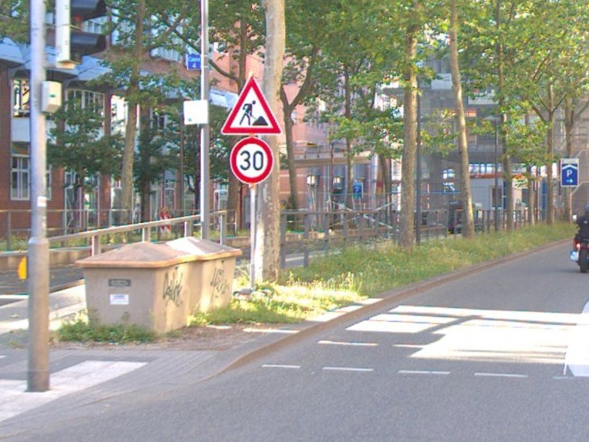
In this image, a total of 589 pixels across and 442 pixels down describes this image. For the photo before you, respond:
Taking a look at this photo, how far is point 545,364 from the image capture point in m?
12.1

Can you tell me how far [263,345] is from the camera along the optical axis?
13.0 m

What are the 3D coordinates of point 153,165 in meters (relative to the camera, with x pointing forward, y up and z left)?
(79.14, 3.32, 8.62)

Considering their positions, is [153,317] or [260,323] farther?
[260,323]

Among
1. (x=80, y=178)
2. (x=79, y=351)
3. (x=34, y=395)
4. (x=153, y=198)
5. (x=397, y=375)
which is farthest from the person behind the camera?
(x=153, y=198)

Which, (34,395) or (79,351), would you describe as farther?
(79,351)

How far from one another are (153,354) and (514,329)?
5.16 meters

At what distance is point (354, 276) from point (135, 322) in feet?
31.4

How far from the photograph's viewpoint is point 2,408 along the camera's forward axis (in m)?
9.59

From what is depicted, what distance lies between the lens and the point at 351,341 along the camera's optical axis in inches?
556

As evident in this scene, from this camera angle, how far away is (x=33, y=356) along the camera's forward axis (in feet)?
40.8

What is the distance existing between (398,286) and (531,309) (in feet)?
11.1

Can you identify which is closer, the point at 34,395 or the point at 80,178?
the point at 34,395

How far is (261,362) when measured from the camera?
1226cm

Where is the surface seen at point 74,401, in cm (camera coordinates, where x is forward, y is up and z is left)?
(981, -131, 165)

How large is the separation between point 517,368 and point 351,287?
888 centimetres

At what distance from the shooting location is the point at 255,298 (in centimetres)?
1621

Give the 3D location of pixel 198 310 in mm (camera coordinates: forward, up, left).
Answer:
(14797, -995, 1094)

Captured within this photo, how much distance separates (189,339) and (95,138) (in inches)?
1862

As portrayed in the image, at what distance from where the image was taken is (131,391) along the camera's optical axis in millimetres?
10271

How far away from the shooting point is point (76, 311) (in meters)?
16.1

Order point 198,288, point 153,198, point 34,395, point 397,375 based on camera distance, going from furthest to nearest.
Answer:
point 153,198 → point 198,288 → point 397,375 → point 34,395

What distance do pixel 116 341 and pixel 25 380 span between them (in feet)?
7.58
